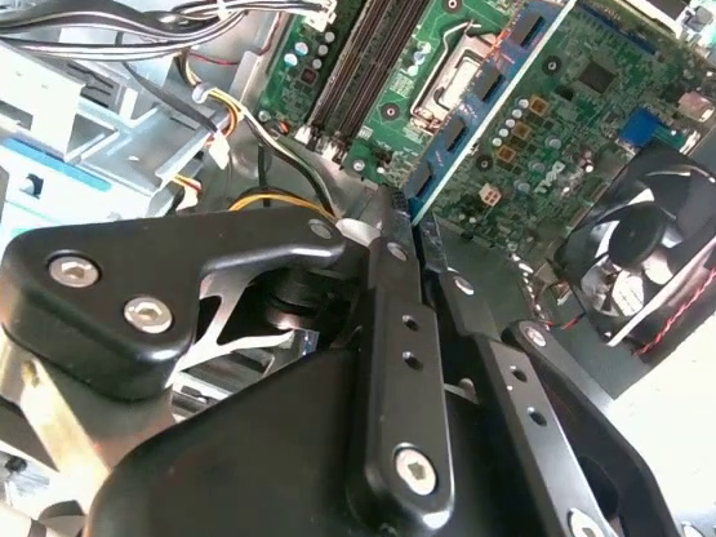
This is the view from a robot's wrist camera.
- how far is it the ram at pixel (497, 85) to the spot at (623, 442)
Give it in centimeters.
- 9.8 cm.
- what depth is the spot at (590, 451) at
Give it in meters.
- 0.100 m.
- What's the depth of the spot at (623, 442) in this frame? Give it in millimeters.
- 96 mm.
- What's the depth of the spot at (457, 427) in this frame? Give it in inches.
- 3.4 in.
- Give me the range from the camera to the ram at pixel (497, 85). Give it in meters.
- 0.144 m.
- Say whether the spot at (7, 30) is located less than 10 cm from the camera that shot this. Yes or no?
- No.
